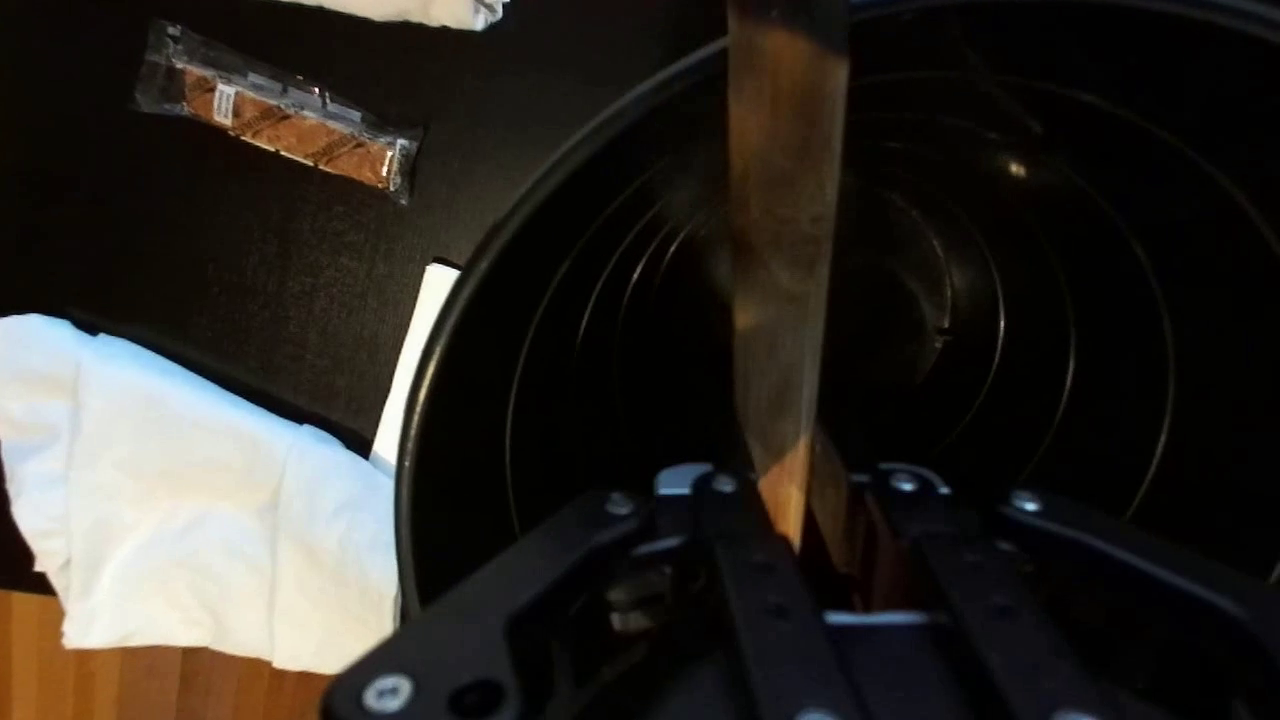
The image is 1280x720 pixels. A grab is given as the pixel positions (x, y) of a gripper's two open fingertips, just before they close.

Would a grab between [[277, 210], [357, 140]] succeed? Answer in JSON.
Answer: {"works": false, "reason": "finger_hits_object"}

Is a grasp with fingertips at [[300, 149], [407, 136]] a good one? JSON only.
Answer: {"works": false, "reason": "too_narrow"}

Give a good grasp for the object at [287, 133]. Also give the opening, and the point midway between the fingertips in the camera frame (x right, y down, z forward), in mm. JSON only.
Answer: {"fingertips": [[277, 165], [363, 95]], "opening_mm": 69, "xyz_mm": [-187, -134, 422]}

